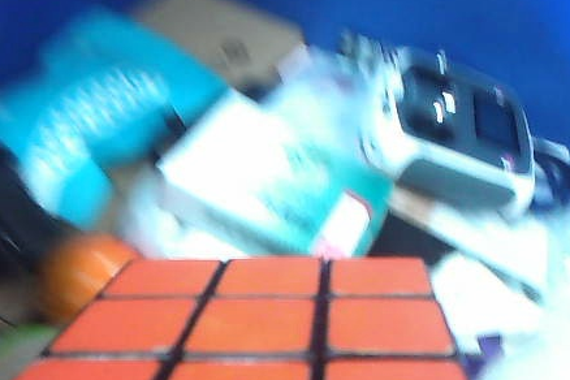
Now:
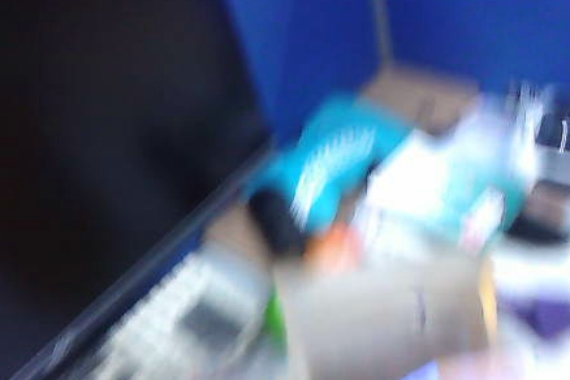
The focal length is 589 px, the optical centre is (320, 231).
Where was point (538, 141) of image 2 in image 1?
[400, 127]
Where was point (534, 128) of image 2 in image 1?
[393, 107]
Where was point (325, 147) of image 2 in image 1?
[81, 95]
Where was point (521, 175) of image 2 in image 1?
[378, 172]
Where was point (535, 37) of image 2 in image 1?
out of view
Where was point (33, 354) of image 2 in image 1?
out of view
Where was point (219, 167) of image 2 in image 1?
out of view
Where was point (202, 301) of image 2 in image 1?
out of view
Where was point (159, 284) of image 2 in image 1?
out of view
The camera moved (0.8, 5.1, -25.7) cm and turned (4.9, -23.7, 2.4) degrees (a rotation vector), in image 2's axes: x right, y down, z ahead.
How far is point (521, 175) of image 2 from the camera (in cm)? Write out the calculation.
In image 1: (378, 172)
Lens distortion: small
With the camera's turn undone = (378, 172) rotated by (-4.9, 23.7, -2.4) degrees = (648, 210)
Disparity in x = 648 - 521 = 127 px
Pixels from centre = 648 - 320 = 328 px
Depth = (focal length * move right - pixels from centre * move ahead) / disparity = (589 * 0.8 - 328 * (-25.7)) / 127 = (471.2 - (-8429.6)) / 127 = 8900.8 / 127 = 70.1 cm
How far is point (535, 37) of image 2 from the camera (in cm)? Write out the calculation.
In image 1: out of view, so can't triangulate
Estimated depth ~ 76.8 cm
